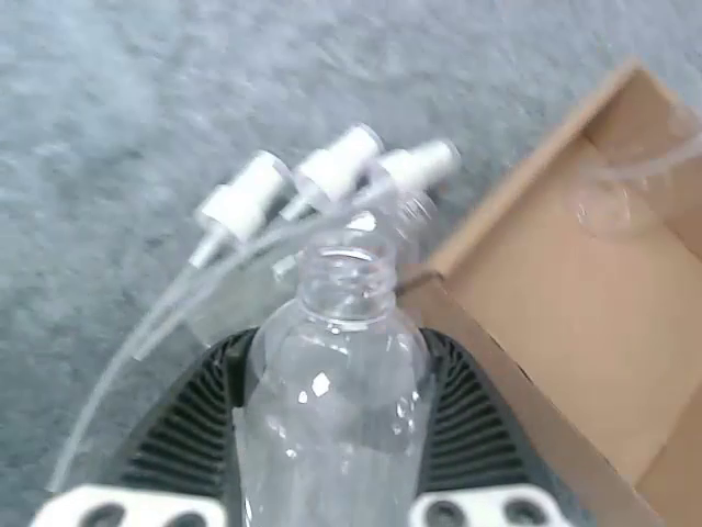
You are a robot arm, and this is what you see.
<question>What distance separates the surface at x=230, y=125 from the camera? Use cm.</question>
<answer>Somewhere near 24.1cm.</answer>
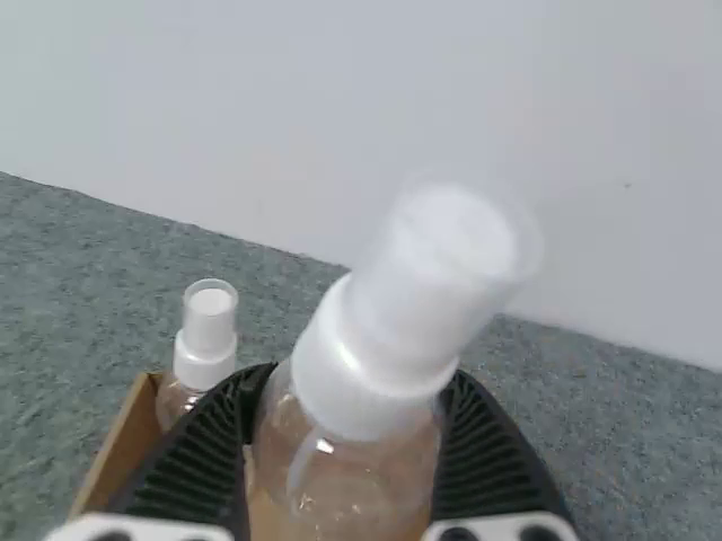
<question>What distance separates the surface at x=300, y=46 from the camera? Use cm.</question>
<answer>Somewhere near 35.0cm.</answer>
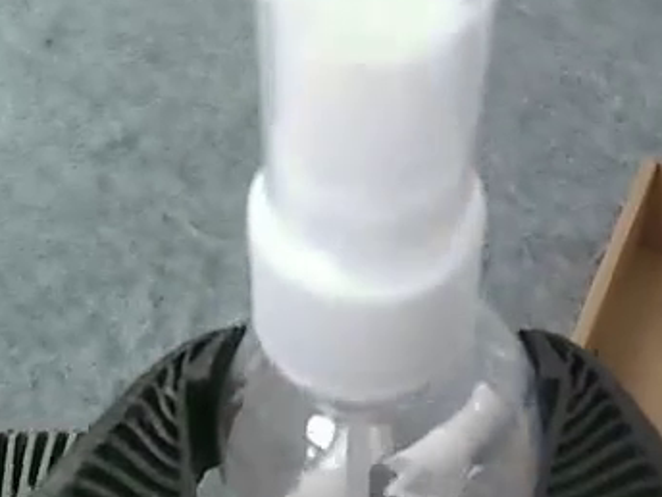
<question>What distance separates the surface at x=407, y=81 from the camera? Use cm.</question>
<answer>Somewhere near 7.1cm.</answer>
